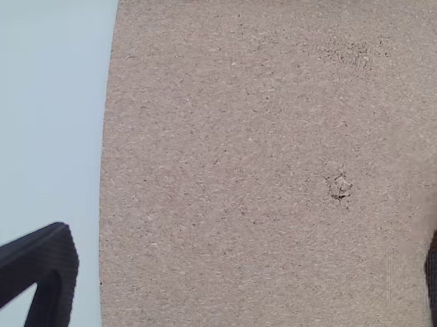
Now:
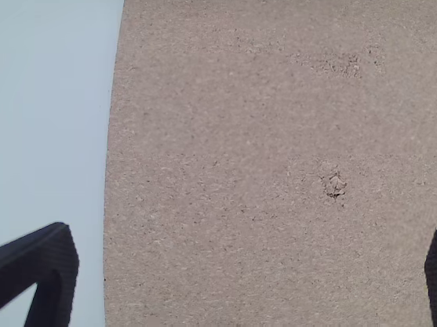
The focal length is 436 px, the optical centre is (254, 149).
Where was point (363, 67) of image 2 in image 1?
[373, 59]
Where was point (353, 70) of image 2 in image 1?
[362, 61]
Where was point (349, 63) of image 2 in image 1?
[358, 53]
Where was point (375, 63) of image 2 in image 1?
[385, 54]
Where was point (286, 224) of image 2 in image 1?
[289, 227]
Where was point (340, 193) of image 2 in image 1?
[345, 195]
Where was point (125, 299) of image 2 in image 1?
[122, 302]
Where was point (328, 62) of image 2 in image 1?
[336, 52]
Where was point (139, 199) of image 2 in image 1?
[135, 199]
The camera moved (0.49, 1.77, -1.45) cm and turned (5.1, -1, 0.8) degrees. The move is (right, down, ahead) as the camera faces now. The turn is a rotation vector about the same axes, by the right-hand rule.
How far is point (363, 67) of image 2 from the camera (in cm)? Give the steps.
Same point in image 1: (373, 59)
Lens distortion: too large to triangulate
Depth by eye ≈ 23.7 cm
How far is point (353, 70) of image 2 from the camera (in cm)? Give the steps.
Same point in image 1: (362, 61)
Lens distortion: too large to triangulate
Depth by eye ≈ 23.6 cm
